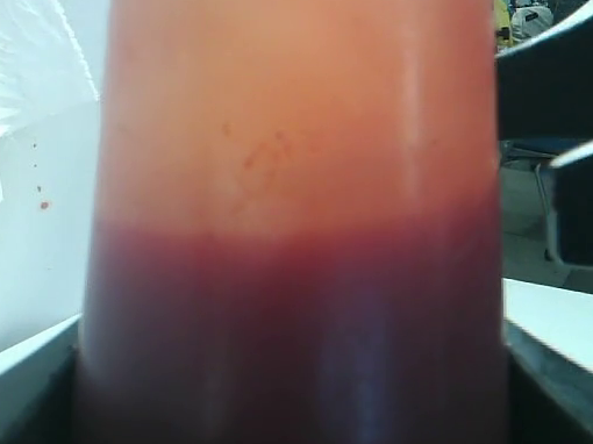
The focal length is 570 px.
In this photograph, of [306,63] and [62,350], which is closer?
[306,63]

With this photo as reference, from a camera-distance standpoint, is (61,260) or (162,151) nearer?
(162,151)

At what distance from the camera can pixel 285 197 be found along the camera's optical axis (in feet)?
0.25

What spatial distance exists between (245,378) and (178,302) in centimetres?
1.4

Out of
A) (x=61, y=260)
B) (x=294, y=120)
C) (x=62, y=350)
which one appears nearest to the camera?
(x=294, y=120)

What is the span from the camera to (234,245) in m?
0.08

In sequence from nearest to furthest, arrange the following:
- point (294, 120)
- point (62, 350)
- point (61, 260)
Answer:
point (294, 120), point (62, 350), point (61, 260)

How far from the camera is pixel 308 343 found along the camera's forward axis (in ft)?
0.25

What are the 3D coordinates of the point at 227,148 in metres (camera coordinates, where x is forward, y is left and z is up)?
(0.077, 0.009, 0.010)

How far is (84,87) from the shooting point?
58.4cm

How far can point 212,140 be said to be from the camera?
0.255 feet

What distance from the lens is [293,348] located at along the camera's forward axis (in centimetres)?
7.7

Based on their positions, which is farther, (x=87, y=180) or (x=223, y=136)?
(x=87, y=180)

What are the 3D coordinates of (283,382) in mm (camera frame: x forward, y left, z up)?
(77, 2, -22)

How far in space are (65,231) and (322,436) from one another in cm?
58.1

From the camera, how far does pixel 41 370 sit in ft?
0.30

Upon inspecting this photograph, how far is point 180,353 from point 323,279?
2.2 cm

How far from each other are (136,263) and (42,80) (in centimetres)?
53.3

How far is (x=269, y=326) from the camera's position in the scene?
3.03 inches

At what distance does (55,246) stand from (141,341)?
0.56 metres

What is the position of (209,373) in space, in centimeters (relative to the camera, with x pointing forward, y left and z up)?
(7.8, 1.2, -2.1)

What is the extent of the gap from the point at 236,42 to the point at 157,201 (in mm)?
25

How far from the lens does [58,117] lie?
568mm
